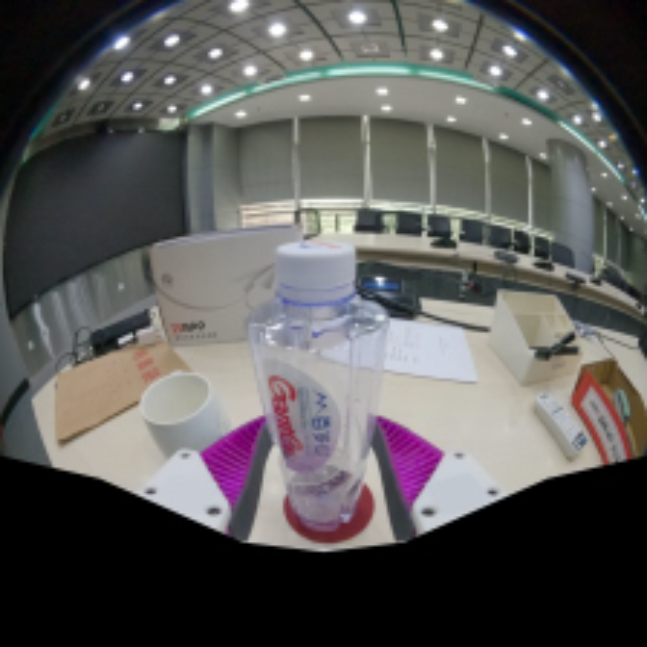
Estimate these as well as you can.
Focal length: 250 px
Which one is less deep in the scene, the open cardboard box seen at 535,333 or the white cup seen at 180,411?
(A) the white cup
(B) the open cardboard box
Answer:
(A) the white cup
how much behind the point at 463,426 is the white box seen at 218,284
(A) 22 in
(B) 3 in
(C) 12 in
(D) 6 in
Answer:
(D) 6 in
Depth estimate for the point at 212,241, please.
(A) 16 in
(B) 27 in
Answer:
(A) 16 in
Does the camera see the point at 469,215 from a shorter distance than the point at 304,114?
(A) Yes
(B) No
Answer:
(B) No
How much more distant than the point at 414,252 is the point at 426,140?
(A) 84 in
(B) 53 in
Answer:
(A) 84 in
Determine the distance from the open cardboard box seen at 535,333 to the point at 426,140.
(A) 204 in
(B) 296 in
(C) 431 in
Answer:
(A) 204 in
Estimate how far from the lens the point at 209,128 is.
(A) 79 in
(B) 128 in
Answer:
(B) 128 in
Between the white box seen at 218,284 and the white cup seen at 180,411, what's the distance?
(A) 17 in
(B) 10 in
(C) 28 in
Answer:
(B) 10 in
